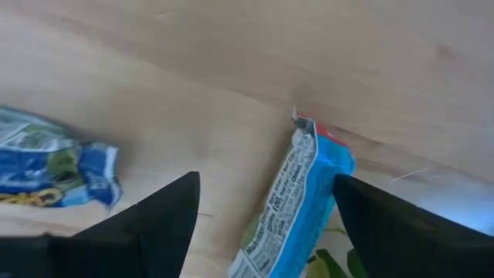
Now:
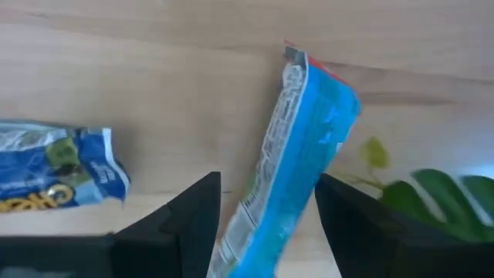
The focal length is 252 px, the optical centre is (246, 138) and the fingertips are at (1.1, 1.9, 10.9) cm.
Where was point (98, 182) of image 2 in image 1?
[88, 188]
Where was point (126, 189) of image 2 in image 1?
[114, 199]
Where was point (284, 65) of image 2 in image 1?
[294, 129]
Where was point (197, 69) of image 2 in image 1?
[210, 105]
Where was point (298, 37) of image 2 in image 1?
[310, 100]
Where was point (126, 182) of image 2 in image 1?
[116, 193]
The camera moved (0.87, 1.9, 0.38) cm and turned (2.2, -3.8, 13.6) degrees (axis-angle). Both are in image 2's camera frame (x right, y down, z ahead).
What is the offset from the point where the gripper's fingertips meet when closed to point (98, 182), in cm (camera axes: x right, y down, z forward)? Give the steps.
Match in image 1: (88, 188)
Lens distortion: small
With the camera's turn undone = (88, 188) rotated by (-2.2, 3.8, -13.6) degrees = (125, 229)
Parallax in y = 229 − 182 = 47 px
Pixels from centre = 229 − 138 = 91 px
Depth = (focal length × move down − pixels from centre × move ahead) ÷ parallax = (252 × 1.9 − 91 × 0.38) ÷ 47 = (478.8 − 34.58) ÷ 47 = 444.22 ÷ 47 = 9.5 cm
Right of the camera = (x − centre x) × depth ÷ focal length = (98 − 246) × 9.5 ÷ 252 = -5.6 cm
Down from the camera = (y − centre y) × depth ÷ focal length = (182 − 138) × 9.5 ÷ 252 = 1.7 cm
From the fingertips = (right, down, depth) − fingertips = (-5.6, 1.7, 9.5) − (1.1, 1.9, 10.9) = (-6.7, -0.2, -1.4) cm
Between the fingers? no
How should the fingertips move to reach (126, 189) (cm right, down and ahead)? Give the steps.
Match in image 1: (114, 199)
Lens distortion: small
With the camera's turn undone = (114, 199) rotated by (-2.2, 3.8, -13.6) degrees = (152, 234)
Parallax in y = 234 − 189 = 45 px
Pixels from centre = 234 − 138 = 96 px
Depth = (focal length × move down − pixels from centre × move ahead) ÷ parallax = (252 × 1.9 − 96 × 0.38) ÷ 45 = (478.8 − 36.48) ÷ 45 = 442.32 ÷ 45 = 9.8 cm
Right of the camera = (x − centre x) × depth ÷ focal length = (126 − 246) × 9.8 ÷ 252 = -4.7 cm
Down from the camera = (y − centre y) × depth ÷ focal length = (189 − 138) × 9.8 ÷ 252 = 2.0 cm
From the fingertips = (right, down, depth) − fingertips = (-4.7, 2.0, 9.8) − (1.1, 1.9, 10.9) = (-5.8, 0.1, -1.1) cm
Between the fingers? no
